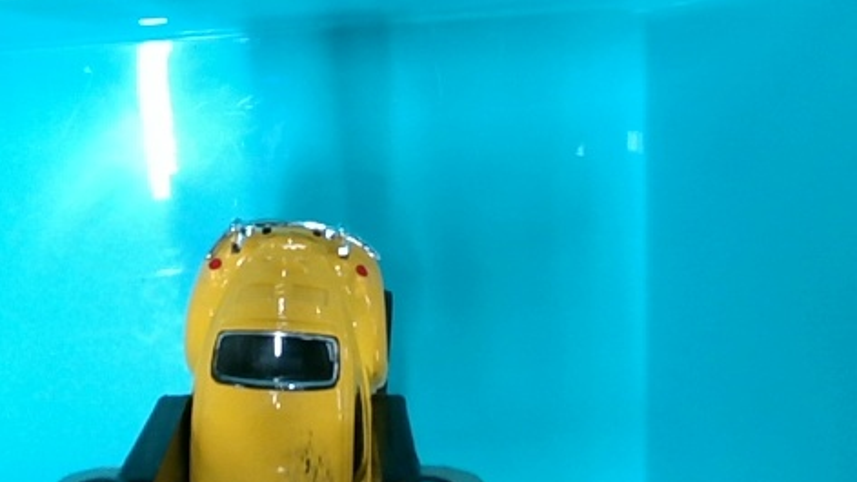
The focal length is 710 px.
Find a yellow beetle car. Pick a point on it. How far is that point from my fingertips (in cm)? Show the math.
Where the fingertips would meet: at (279, 434), depth ≈ 16.4 cm
Yellow beetle car: at (288, 306), depth ≈ 14.8 cm
Forward = object depth − fingertip depth = 14.8 − 16.4 = -1.6 cm
Right of the fingertips ≈ 0.3 cm
Down from the fingertips ≈ -3.3 cm
Distance = √(forward² + right² + down²) = √((-1.6)² + 0.3² + (-3.3)²) = 3.7 cm
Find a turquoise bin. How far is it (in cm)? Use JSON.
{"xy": [612, 151], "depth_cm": 25.6}
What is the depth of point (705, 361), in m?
0.236
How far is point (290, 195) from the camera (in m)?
0.252
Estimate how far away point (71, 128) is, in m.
0.245
